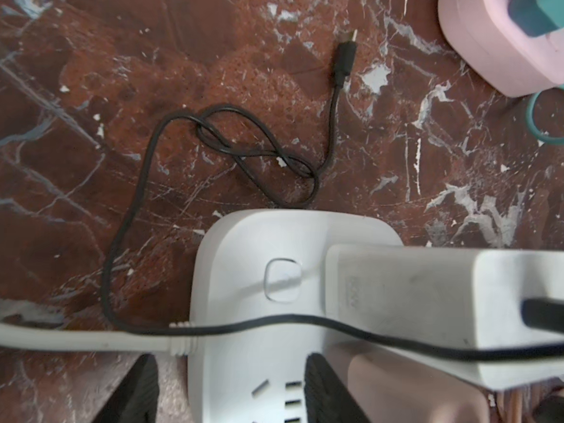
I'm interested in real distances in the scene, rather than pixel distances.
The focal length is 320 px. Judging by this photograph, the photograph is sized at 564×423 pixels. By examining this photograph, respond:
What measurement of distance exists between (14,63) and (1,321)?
3.61 inches

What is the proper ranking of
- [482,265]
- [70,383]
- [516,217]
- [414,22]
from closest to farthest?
[482,265] < [70,383] < [414,22] < [516,217]

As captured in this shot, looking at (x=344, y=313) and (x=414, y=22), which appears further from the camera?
(x=414, y=22)

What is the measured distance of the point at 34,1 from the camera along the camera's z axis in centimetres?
10.9

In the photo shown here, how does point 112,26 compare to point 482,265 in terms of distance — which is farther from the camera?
point 112,26

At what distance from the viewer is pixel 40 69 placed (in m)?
0.11

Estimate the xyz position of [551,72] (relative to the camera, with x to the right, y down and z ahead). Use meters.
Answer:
(0.160, -0.080, 0.219)

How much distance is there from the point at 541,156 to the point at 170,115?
0.27 metres

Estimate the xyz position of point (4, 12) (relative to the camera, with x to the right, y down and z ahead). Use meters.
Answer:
(-0.107, -0.072, 0.104)

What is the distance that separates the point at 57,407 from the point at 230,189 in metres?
0.11

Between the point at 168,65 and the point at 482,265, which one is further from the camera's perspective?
the point at 168,65

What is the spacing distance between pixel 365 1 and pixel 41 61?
0.17 metres

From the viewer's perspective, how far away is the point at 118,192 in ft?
0.41

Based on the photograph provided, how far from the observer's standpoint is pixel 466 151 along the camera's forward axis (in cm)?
23.0

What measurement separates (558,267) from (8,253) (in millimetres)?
181

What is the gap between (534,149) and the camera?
0.27 metres

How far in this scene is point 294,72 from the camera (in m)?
0.17

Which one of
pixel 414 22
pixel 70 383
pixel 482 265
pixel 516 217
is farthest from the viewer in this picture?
pixel 516 217

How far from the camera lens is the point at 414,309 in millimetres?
101

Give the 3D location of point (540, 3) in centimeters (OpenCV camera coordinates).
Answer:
(13.3, -10.3, 18.6)

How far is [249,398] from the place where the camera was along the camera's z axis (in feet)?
0.41

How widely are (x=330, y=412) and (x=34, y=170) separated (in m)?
0.12

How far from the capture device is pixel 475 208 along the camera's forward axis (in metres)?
0.23
